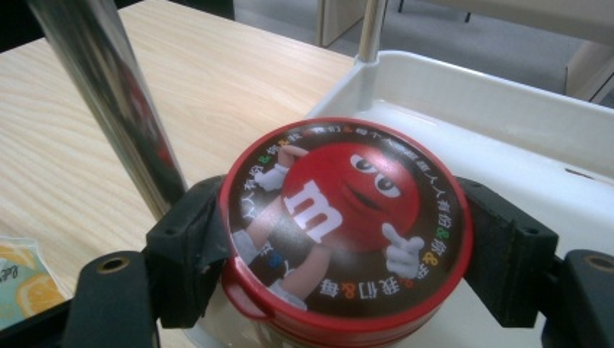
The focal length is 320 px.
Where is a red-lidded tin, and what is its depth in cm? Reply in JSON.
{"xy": [343, 203], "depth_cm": 8.0}
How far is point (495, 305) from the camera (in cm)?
7.4
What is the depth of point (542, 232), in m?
0.07
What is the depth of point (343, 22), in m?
1.70
